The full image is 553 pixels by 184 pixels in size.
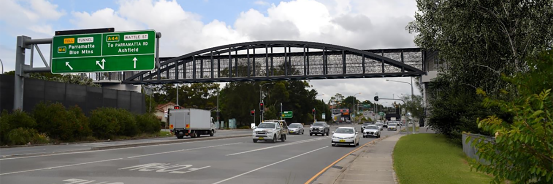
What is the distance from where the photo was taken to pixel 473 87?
2823 cm

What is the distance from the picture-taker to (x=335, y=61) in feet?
177

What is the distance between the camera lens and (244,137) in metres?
44.0

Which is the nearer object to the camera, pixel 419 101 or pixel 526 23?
pixel 526 23

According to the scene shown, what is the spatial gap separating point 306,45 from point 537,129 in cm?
4920

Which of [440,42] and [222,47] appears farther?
[222,47]

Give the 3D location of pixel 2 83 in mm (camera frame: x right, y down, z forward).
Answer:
(-18731, -552, 30688)

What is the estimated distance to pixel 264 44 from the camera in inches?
2191

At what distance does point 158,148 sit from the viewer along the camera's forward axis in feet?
84.4

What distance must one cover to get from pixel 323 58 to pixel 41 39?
3141 centimetres

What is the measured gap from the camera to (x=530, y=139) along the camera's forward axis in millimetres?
5117

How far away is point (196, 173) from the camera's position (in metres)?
14.0

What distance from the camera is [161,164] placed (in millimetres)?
16266

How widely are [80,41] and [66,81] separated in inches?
1204

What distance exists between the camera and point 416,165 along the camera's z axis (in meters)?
15.6

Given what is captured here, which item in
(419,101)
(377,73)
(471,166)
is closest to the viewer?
(471,166)

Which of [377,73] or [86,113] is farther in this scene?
[377,73]

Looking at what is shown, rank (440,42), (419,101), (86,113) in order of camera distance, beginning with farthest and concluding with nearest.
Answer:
(419,101), (86,113), (440,42)

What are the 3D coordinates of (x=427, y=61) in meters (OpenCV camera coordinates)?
(17.48, -3.55, 51.91)

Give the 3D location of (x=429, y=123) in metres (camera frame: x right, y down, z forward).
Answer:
(12.75, 2.64, 37.41)

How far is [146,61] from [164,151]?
7.11 meters

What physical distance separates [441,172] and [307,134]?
43089 mm

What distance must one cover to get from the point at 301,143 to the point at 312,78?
1711 cm
